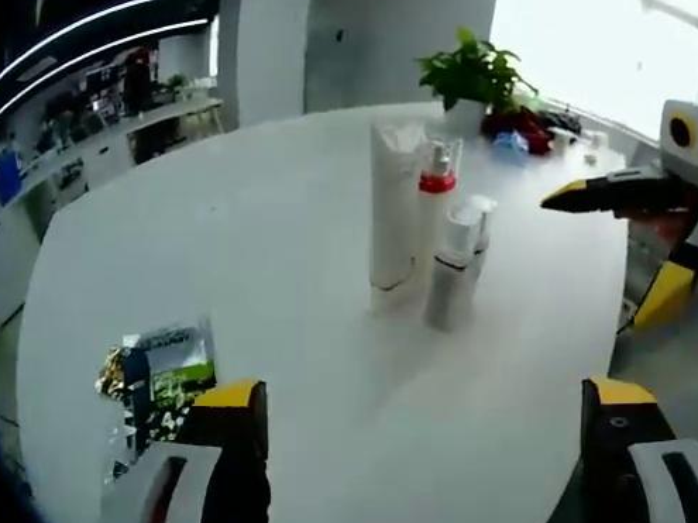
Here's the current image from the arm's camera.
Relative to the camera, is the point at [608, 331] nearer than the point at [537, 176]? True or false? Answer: True
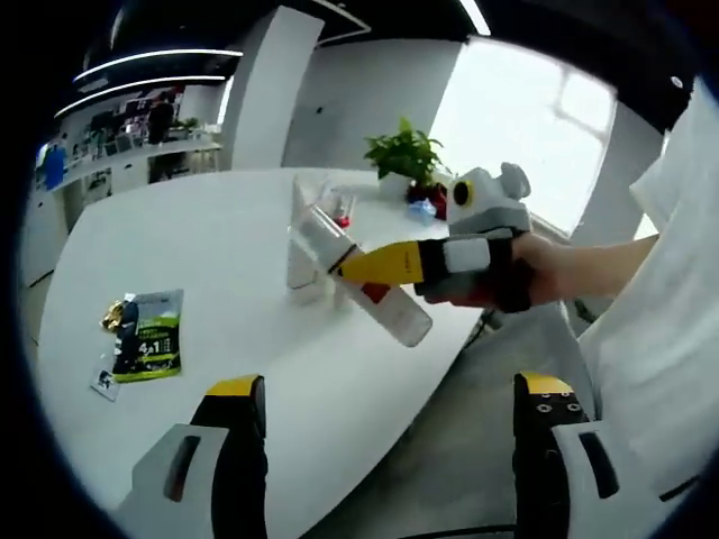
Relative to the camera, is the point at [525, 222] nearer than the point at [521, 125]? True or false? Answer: True
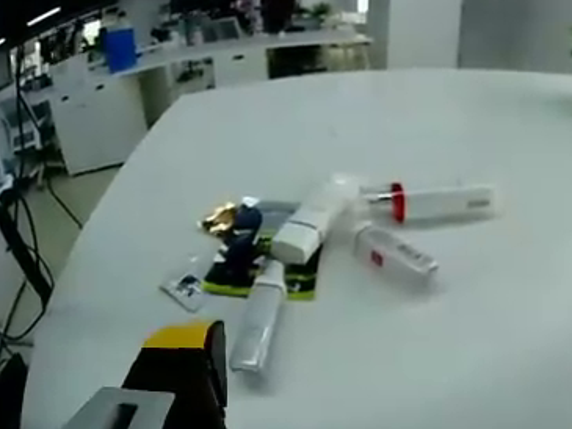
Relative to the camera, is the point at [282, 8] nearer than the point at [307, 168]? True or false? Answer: False
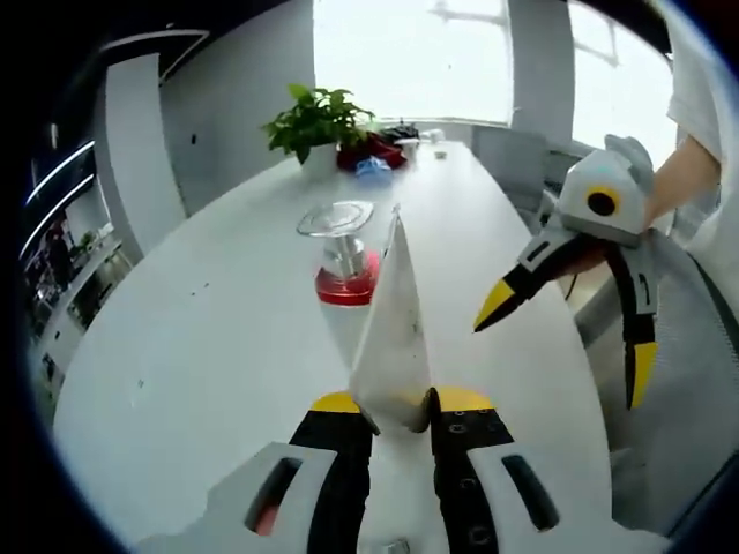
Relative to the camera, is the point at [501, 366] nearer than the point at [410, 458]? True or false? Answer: False
